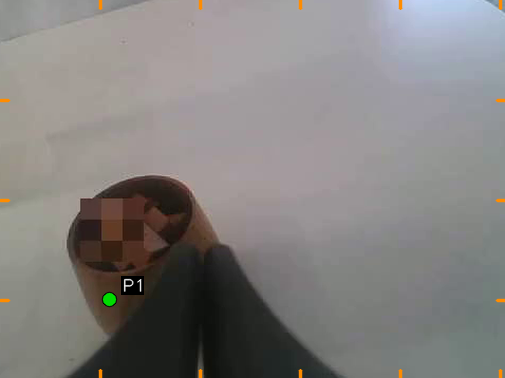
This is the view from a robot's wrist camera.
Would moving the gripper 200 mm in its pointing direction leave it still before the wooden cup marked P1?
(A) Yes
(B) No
B
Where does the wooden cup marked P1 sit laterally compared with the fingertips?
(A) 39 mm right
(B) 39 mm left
B
